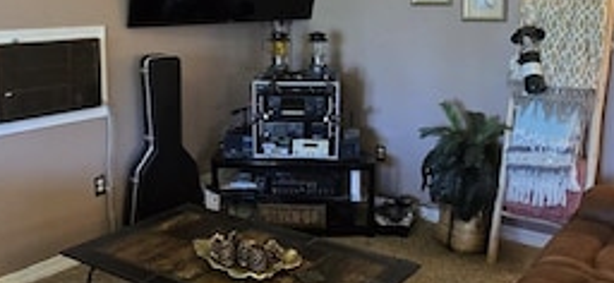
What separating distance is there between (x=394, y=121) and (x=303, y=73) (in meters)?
0.66

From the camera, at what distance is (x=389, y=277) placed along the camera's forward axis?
2372 millimetres

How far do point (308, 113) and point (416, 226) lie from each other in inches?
37.6

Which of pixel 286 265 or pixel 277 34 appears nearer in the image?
pixel 286 265

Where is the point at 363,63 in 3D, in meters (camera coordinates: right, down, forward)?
(0.37, -0.52, 4.15)

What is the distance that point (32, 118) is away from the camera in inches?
122

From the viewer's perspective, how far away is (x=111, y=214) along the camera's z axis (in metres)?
3.59

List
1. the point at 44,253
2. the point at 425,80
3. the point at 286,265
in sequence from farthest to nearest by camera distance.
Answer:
the point at 425,80 → the point at 44,253 → the point at 286,265

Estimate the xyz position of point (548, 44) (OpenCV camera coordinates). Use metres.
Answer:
(1.24, -0.51, 3.29)

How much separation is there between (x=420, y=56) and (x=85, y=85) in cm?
196

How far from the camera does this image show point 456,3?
3.71 metres

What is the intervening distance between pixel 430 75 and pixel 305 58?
901 mm

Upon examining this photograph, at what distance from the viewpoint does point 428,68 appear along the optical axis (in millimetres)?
3898

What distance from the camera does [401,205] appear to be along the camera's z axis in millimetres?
3976

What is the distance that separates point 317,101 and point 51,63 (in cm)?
150

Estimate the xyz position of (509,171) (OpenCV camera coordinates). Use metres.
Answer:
(1.07, 0.15, 3.47)

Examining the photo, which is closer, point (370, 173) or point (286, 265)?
point (286, 265)

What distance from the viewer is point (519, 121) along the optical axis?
343 cm

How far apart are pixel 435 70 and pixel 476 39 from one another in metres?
0.31

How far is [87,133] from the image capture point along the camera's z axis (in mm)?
3370

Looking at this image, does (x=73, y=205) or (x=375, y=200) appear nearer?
(x=73, y=205)

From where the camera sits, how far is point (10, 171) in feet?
10.1

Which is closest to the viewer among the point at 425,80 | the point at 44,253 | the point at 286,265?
the point at 286,265
